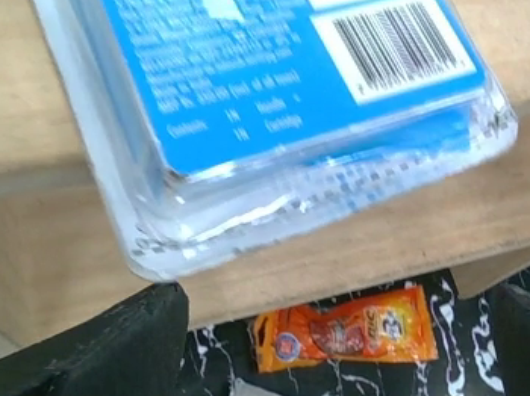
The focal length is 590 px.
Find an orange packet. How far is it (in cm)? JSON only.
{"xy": [383, 327], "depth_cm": 55.9}
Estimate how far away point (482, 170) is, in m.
0.426
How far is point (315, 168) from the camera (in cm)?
13.1
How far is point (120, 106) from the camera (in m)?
0.123
